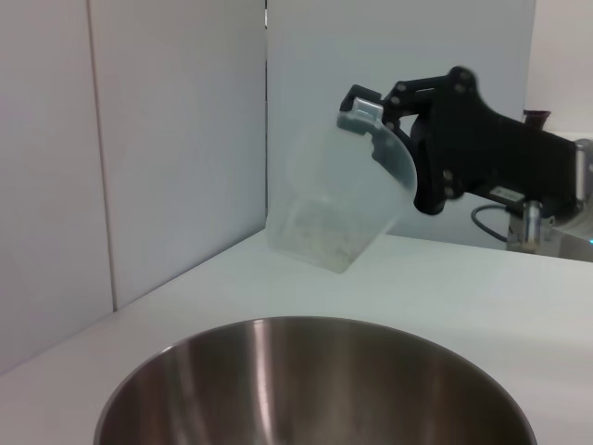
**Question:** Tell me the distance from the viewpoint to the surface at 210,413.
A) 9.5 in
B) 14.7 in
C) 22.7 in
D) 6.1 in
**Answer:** B

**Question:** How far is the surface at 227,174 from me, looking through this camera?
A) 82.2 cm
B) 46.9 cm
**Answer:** A

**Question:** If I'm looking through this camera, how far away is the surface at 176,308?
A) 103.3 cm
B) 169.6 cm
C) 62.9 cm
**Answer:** C

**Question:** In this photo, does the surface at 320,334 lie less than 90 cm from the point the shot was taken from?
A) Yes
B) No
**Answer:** A

